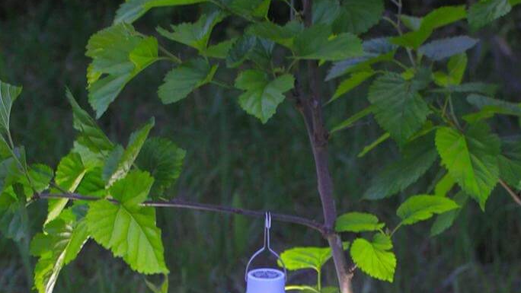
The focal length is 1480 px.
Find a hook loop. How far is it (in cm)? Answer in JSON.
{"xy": [265, 246], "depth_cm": 119.6}
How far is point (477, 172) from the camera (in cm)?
125.5
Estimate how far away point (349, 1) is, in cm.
123.8
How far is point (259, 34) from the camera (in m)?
1.114
